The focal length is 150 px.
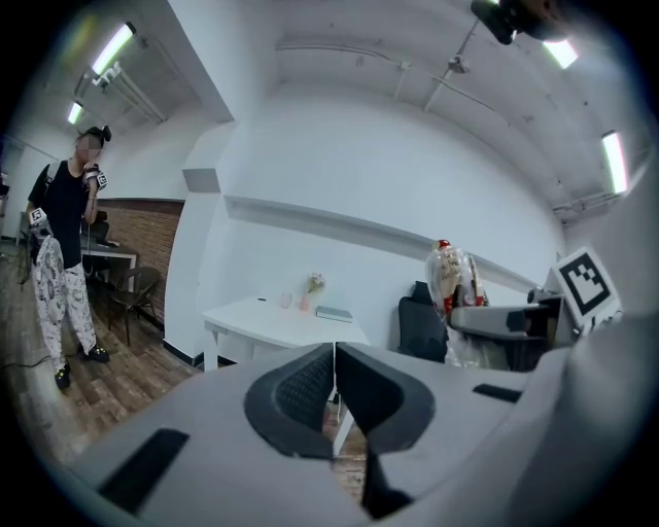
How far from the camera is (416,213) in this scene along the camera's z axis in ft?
3.529

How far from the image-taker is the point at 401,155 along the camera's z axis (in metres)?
1.108

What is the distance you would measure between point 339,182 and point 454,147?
54.39 inches

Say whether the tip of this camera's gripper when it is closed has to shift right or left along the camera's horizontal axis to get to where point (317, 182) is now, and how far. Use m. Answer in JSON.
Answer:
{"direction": "left", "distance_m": 0.099}

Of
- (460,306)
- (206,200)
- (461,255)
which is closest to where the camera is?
(460,306)

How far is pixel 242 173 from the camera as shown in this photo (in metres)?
1.087

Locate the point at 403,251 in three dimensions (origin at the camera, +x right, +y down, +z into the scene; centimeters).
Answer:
(60.6, -9.7, 121.0)

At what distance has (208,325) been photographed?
57.7cm

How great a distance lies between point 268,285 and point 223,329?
0.629 metres

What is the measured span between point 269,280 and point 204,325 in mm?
638

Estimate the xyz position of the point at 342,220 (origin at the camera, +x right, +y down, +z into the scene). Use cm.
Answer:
(9.9, -33.4, 118.6)

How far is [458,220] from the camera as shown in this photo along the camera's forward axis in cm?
108.0

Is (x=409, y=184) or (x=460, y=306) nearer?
(x=460, y=306)

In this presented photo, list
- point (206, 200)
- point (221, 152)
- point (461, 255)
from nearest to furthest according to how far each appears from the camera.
point (461, 255) → point (221, 152) → point (206, 200)

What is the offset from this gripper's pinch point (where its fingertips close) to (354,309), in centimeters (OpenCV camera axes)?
(18.8, 30.8, 107.0)

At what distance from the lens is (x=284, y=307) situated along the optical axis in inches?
39.97

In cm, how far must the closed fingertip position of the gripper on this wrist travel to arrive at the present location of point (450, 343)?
15.9

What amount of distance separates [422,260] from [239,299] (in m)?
1.582

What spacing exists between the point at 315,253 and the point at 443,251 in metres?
1.051

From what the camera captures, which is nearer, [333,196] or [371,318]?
[333,196]

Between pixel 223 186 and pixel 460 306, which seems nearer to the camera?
pixel 460 306

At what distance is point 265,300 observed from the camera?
1086mm

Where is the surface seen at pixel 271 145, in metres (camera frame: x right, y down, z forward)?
(-0.504, -1.019, 1.104)

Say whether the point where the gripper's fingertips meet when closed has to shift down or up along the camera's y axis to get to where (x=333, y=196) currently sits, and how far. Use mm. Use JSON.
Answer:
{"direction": "up", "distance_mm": 544}

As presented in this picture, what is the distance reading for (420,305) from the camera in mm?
1083

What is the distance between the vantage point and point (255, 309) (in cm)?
85.3

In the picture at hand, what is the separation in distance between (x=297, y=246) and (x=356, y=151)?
925mm
